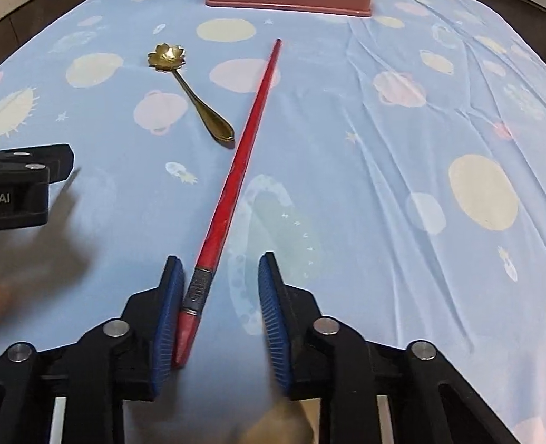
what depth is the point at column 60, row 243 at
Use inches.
roughly 5.0 inches

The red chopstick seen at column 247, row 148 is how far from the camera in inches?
roughly 6.5 inches

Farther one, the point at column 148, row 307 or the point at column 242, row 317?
the point at column 242, row 317

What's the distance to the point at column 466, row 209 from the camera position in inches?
roughly 6.0 inches

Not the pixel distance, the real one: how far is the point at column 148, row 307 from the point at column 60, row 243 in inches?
roughly 2.9 inches

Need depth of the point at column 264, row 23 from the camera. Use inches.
roughly 10.2 inches

